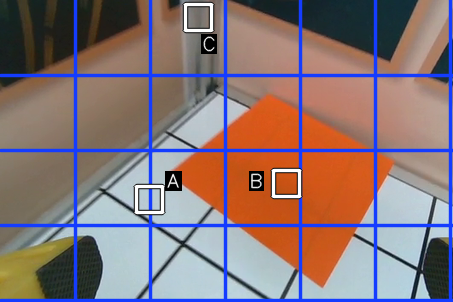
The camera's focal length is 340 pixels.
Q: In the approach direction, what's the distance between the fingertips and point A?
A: approximately 0.203m
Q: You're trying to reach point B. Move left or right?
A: right
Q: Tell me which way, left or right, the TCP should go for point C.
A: left
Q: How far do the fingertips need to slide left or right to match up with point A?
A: left: 0.111m
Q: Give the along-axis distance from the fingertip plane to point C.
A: approximately 0.363m
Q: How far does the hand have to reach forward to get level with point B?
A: approximately 0.238m
